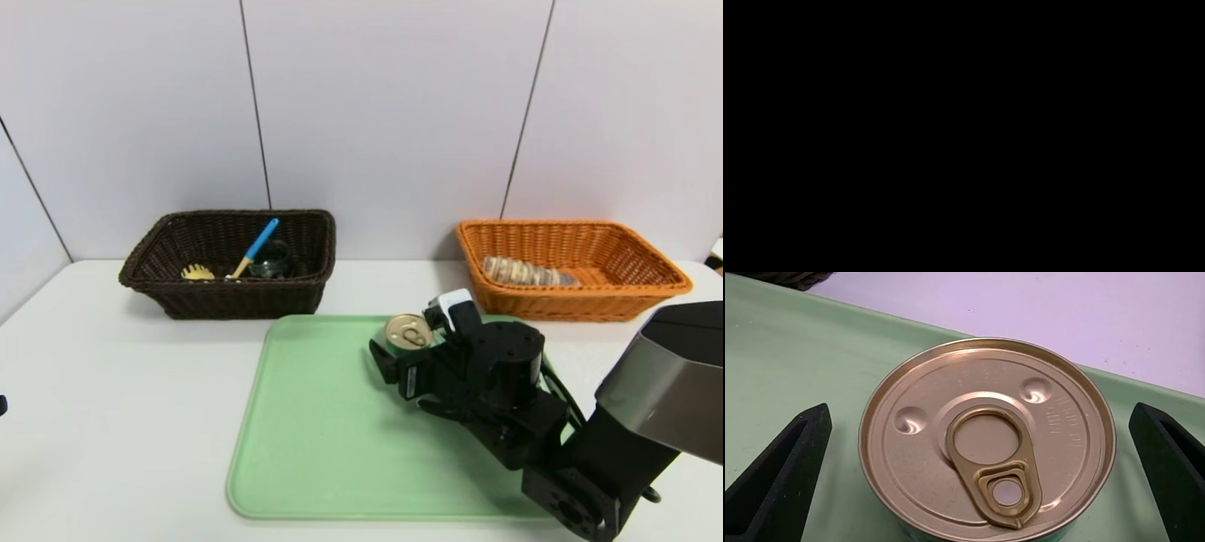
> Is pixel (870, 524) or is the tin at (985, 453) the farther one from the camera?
Pixel (870, 524).
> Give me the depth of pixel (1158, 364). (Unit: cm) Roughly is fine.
17 cm.
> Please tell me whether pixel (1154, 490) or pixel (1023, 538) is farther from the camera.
Pixel (1154, 490).
